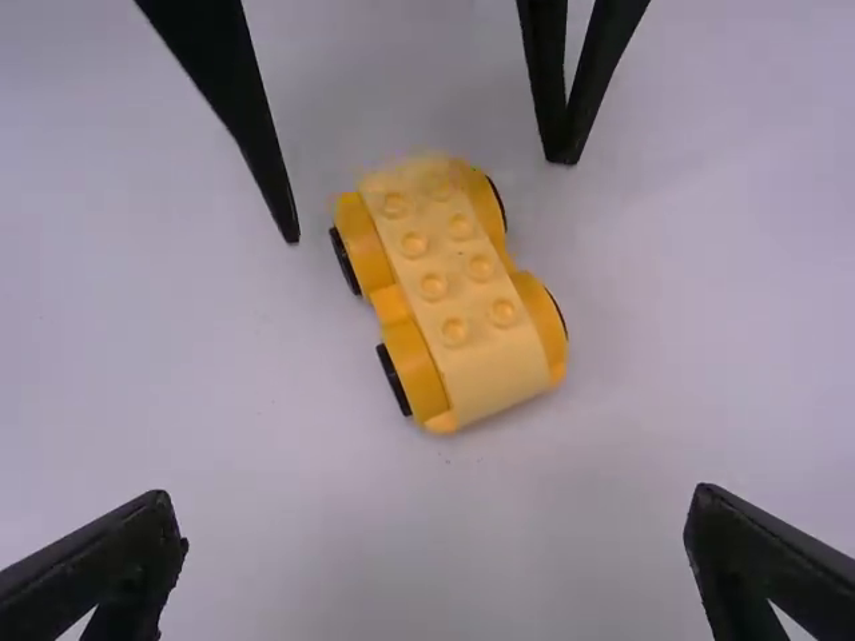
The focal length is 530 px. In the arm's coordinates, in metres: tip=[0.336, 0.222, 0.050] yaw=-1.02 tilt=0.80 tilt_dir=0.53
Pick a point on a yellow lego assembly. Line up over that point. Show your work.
Yellow lego assembly: at (473, 346)
Where the gripper would land: (430, 518)
Offset right in the picture ≈ 0.013 m
Offset up in the picture ≈ 0.048 m
Picture right, in the arm's axes = (cos(yaw), sin(yaw)) = (cos(-1.02), sin(-1.02)) = (0.523, -0.852)
Picture up, in the arm's axes = (-sin(yaw), cos(yaw)) = (0.852, 0.523)
Move = offset right · picture right + offset up · picture up = 0.013 · (0.523, -0.852) + 0.048 · (0.852, 0.523) = (0.048, 0.014) m
Target = tip + move = (0.336, 0.222) + (0.048, 0.014) = (0.384, 0.236) m
Length of the move = √(0.048² + 0.014²) = 0.050 m
Already lined up (within 0.02 m)? 0.050 ≥ 0.02, so no
